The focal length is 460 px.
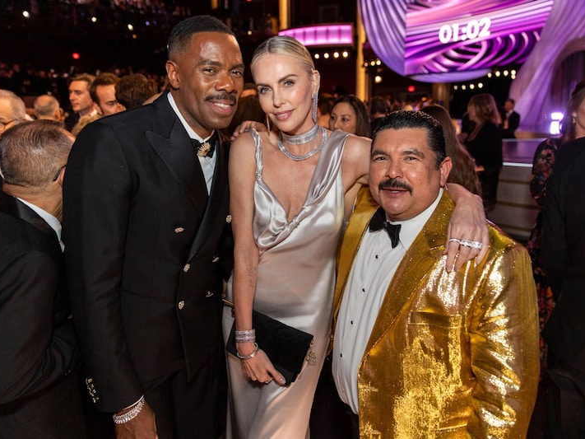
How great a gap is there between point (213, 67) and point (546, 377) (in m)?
3.14

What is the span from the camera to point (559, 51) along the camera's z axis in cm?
825

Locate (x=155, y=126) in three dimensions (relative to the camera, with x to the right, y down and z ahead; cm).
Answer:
(-48, -32, 161)

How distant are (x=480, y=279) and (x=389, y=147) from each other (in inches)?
19.5

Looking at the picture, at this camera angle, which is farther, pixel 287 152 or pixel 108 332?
pixel 287 152

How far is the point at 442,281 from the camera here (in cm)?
142

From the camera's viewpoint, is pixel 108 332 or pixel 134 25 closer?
pixel 108 332

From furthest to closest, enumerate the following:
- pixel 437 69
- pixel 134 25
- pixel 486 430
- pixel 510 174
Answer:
pixel 134 25
pixel 437 69
pixel 510 174
pixel 486 430

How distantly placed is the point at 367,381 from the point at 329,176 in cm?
76

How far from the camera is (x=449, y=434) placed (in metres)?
1.46

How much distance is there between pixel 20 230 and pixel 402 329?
123cm

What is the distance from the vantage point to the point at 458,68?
34.9 feet

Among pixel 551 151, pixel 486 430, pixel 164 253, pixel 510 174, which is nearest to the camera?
pixel 486 430

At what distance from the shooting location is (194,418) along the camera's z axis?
1940 mm

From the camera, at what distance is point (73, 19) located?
14.2m

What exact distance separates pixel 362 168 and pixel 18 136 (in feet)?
4.03

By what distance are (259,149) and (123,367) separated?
92 cm

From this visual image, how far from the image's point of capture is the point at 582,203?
6.13ft

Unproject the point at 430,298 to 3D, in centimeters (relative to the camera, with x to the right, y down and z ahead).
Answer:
(43, 24, 143)

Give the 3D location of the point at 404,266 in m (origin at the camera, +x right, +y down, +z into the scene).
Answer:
(0.36, 0.15, 1.50)

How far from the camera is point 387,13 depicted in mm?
11514

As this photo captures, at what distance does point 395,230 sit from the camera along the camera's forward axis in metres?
1.59

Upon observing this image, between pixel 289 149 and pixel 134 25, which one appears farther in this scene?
pixel 134 25
